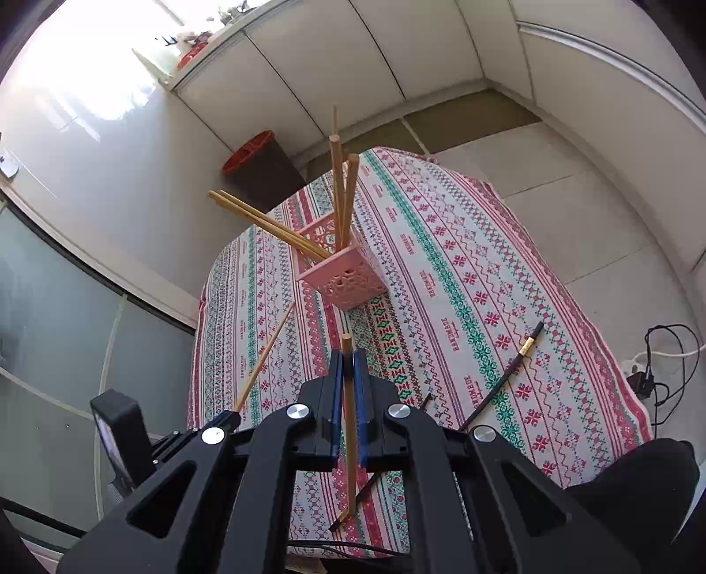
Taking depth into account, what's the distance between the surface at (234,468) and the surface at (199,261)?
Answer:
0.847 metres
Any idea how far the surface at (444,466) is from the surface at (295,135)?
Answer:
1.301 metres
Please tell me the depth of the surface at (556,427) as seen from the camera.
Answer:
0.178 metres
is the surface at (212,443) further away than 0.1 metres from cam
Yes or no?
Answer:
No
